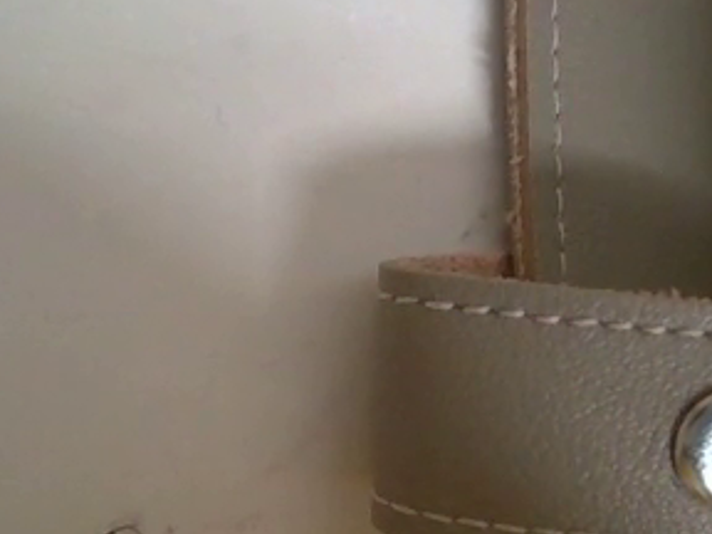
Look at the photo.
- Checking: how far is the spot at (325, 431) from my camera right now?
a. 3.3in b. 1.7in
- a
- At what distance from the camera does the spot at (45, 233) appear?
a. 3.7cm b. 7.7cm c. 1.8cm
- b
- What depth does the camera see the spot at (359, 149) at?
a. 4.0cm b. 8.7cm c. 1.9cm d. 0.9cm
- b
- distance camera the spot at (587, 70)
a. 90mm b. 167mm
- a
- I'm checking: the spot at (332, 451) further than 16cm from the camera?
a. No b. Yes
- a
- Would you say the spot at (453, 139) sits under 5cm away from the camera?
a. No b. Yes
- a
